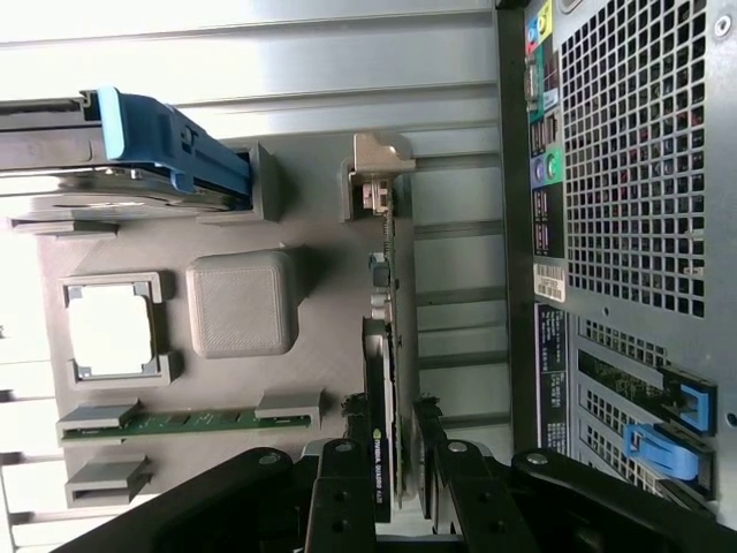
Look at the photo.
What's the camera depth reading for the point at (337, 249) in cm? Answer: 26.5
What distance is the point at (237, 309) from the camera at in cm? Answer: 12.6
what depth is the point at (480, 418) at
(in cm) Answer: 28.3
